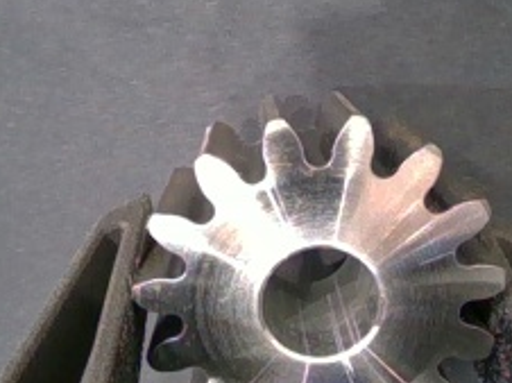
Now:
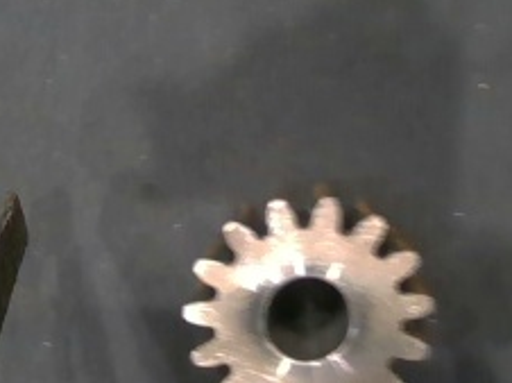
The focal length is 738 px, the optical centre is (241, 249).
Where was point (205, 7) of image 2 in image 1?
out of view
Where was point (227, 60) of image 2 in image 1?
out of view
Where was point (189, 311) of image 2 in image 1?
out of view
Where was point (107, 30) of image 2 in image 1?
out of view
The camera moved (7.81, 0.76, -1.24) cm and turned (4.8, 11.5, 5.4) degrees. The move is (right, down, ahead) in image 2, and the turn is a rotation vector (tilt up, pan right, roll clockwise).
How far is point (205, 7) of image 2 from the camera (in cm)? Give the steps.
Same point in image 1: out of view, so can't triangulate
Depth ≈ 14.2 cm
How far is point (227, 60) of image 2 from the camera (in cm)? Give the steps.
Same point in image 1: out of view, so can't triangulate
Depth ≈ 14.3 cm
